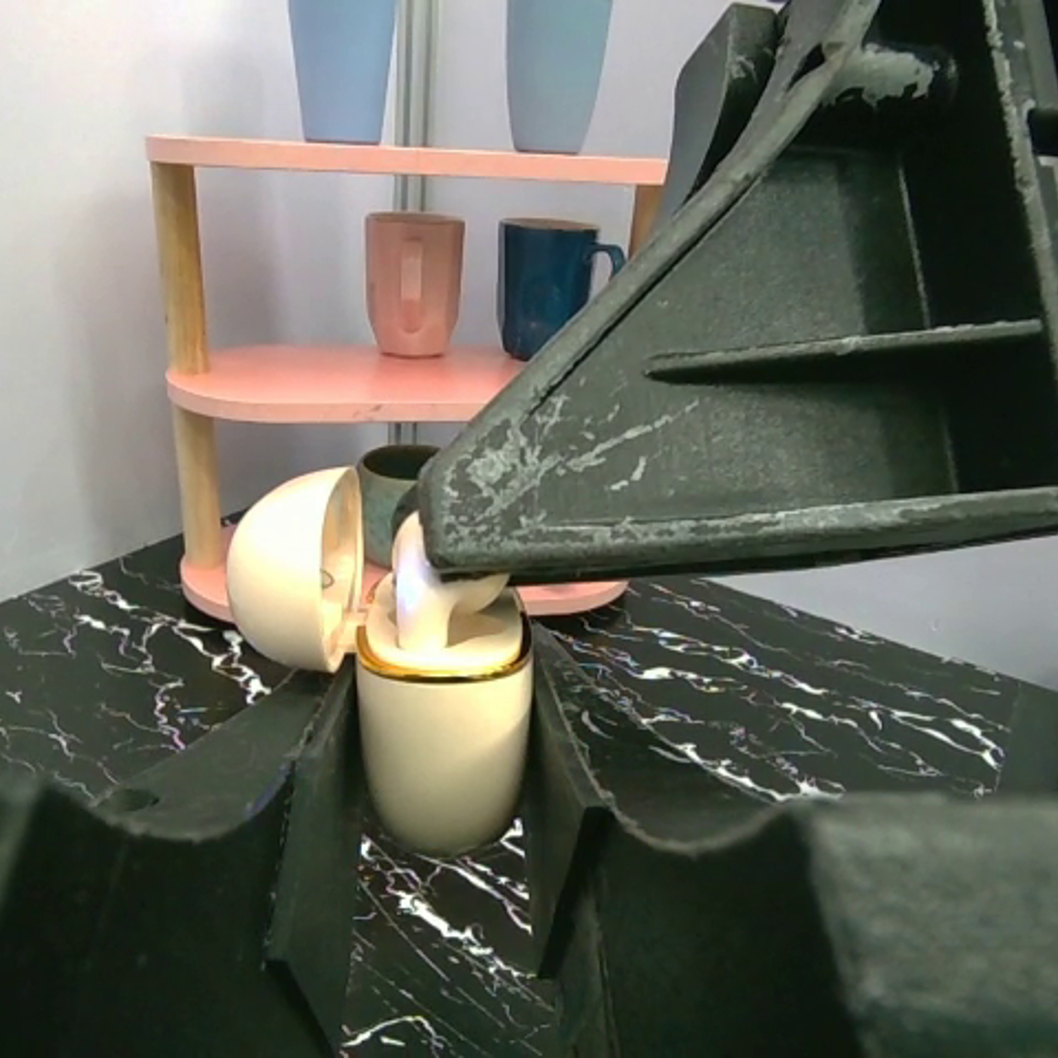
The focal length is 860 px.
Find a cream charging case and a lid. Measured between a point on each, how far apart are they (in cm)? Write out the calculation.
Cream charging case: pixel (446, 710), depth ≈ 9.9 cm
Lid: pixel (296, 549), depth ≈ 10.0 cm
Gap in the image plane ≈ 2.5 cm
Depth gap = 10.0 - 9.9 = 0.1 cm
Straight-line distance = sqrt(gap in the image plane^2 + depth gap^2) = sqrt(2.5^2 + 0.1^2) = 2.5 cm
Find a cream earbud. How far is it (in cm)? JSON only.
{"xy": [428, 600], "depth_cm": 10.3}
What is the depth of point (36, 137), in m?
0.63
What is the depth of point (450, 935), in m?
0.44
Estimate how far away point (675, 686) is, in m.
0.65
